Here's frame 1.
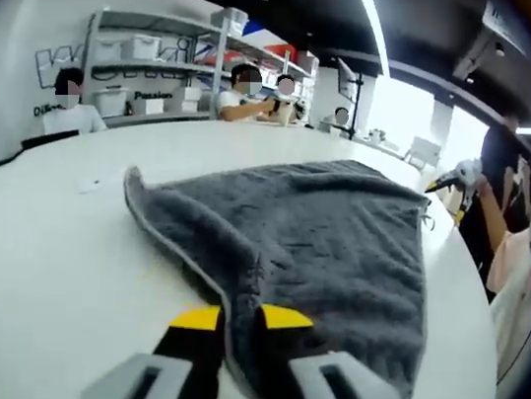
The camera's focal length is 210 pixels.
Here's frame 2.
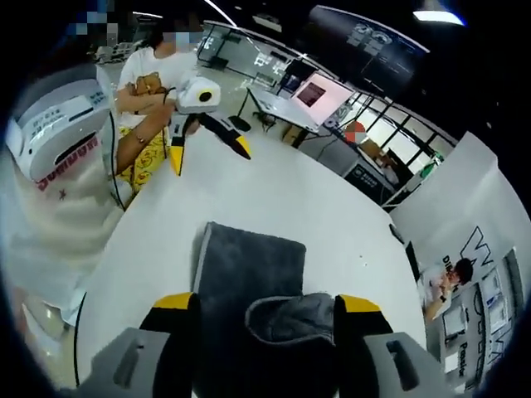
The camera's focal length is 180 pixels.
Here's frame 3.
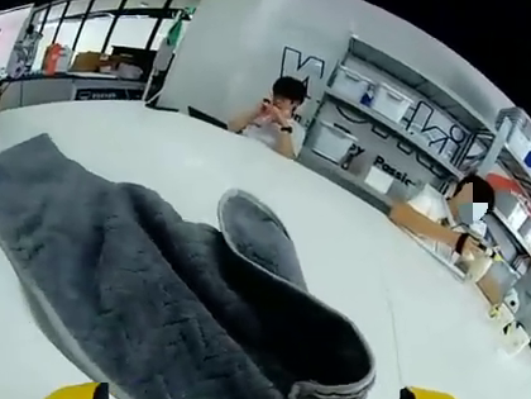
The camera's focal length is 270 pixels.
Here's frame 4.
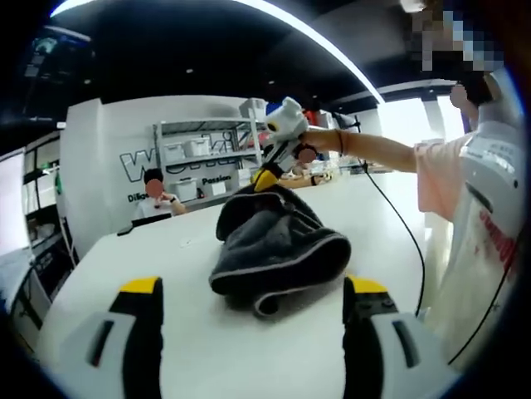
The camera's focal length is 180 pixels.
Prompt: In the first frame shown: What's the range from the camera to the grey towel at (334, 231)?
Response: 225 mm

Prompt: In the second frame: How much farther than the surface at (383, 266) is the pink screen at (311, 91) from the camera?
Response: 135 mm

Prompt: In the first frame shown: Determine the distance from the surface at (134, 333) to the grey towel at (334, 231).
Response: 213 mm

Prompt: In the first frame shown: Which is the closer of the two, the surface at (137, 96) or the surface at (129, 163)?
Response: The surface at (129, 163)

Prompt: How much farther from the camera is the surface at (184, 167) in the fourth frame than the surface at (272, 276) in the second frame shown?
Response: 2614 mm

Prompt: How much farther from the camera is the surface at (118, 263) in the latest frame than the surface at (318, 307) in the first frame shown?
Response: 269 mm

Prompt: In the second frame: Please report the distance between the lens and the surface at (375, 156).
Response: 2383 mm

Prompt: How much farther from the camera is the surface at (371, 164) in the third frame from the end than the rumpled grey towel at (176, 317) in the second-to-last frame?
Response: 1756 mm

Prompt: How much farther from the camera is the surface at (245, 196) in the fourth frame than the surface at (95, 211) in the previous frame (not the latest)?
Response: 103 mm

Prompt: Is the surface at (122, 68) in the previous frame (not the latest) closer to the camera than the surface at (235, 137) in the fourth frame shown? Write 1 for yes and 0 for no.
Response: 1

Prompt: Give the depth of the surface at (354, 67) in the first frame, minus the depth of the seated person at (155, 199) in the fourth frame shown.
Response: 3015 mm

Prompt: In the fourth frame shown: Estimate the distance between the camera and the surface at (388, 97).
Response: 3765 mm

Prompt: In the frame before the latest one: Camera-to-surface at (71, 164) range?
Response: 336 mm

